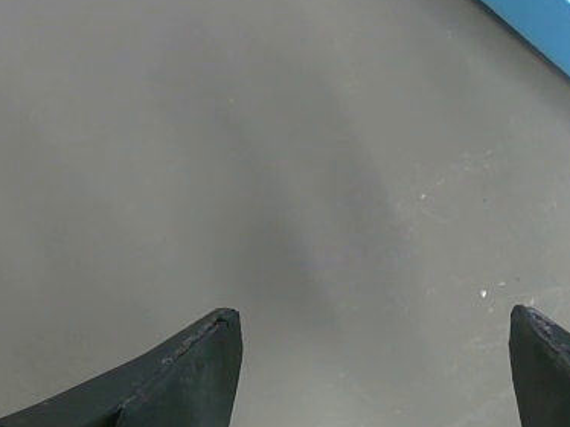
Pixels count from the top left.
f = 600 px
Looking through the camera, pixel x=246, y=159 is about 21.7 cm away.
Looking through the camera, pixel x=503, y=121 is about 22.5 cm away.
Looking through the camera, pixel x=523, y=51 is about 22.5 cm away.
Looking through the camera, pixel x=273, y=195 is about 21.8 cm away.
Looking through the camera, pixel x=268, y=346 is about 21.8 cm away.
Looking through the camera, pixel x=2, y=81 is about 21.0 cm away.
